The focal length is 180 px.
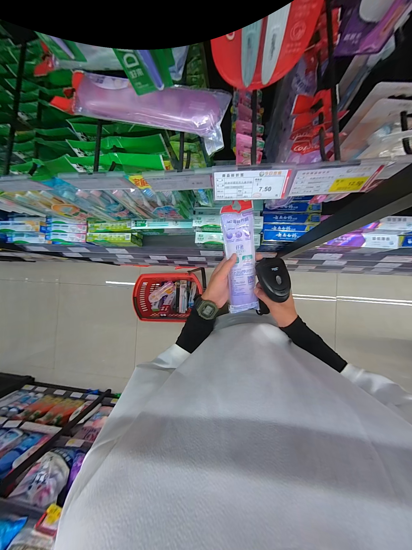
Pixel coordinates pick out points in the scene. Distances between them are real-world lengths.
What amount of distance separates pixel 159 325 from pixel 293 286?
1.260 meters

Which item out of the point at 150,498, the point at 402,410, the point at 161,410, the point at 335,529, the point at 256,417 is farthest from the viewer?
the point at 402,410

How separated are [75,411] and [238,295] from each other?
167.1 cm

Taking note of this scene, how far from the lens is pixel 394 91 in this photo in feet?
0.792

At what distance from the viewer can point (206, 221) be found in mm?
585

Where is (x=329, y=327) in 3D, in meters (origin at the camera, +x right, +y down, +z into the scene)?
(0.934, 0.394, 1.362)

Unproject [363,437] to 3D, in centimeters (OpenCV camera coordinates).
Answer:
(16.9, 17.5, 19.4)

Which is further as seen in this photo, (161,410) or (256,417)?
(161,410)

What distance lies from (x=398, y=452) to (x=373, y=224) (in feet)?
1.797

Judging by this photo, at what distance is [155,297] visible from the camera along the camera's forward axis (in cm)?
134.1

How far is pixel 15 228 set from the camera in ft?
2.387

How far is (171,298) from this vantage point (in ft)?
4.242

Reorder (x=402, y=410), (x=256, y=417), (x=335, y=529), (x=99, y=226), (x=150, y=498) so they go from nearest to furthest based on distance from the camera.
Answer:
1. (x=335, y=529)
2. (x=150, y=498)
3. (x=256, y=417)
4. (x=402, y=410)
5. (x=99, y=226)

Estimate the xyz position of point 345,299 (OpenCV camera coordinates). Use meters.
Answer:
(1.069, 0.186, 1.389)

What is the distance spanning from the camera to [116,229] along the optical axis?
695 millimetres

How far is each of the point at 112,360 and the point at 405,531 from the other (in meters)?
2.310

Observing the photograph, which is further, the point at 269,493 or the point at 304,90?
the point at 304,90

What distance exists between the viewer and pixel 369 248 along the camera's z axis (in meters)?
0.566

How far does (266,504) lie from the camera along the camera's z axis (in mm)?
142

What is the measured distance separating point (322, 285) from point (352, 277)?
0.205 m

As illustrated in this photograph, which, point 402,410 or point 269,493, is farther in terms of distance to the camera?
point 402,410

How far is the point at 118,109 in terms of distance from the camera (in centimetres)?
25.0

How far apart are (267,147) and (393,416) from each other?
59.1cm
